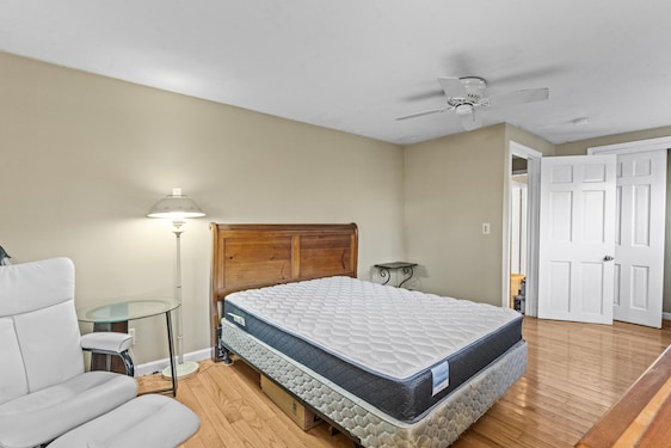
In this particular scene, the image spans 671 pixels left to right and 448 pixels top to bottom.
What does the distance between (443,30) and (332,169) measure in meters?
2.35

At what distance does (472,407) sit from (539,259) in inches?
127

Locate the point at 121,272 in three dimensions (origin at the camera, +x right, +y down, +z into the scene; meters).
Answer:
(-1.70, 0.39, 2.74)

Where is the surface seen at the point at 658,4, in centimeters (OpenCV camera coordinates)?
(161, -110, 167)

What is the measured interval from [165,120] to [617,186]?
519 cm

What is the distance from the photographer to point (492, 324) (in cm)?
219

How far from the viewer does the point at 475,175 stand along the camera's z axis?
4065mm

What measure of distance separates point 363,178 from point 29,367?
362cm

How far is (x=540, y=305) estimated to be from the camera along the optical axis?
170 inches

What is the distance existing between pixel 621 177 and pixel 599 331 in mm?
1946

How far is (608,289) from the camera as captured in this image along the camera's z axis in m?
3.97

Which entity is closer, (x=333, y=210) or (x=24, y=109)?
(x=24, y=109)

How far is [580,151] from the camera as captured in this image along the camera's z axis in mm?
4527

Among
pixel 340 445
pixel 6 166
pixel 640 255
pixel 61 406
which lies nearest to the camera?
pixel 61 406

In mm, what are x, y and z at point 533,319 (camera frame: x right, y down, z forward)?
(2540, 1226, 4281)

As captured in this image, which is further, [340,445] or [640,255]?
[640,255]

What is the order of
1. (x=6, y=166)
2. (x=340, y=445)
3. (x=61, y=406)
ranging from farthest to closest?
(x=6, y=166) > (x=340, y=445) > (x=61, y=406)

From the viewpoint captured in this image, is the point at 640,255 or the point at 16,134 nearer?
the point at 16,134

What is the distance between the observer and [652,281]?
12.9ft

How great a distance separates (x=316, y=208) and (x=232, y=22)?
2.33m

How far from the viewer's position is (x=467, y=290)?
4.15 metres

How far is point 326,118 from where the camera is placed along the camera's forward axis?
12.2 ft

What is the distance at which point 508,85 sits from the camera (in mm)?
2665
